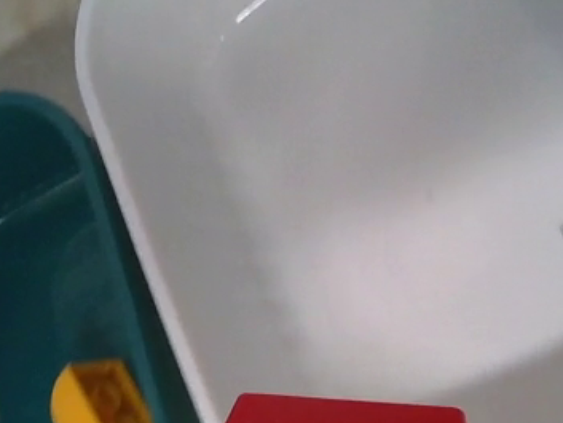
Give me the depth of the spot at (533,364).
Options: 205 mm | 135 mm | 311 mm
205 mm
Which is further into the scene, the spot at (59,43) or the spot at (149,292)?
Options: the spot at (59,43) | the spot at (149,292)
the spot at (59,43)
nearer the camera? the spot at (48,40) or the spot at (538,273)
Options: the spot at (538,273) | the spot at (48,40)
the spot at (538,273)
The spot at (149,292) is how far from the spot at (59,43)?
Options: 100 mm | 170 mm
170 mm
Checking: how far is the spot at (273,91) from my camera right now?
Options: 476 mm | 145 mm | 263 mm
263 mm
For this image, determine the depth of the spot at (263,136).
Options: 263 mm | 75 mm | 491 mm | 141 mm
263 mm
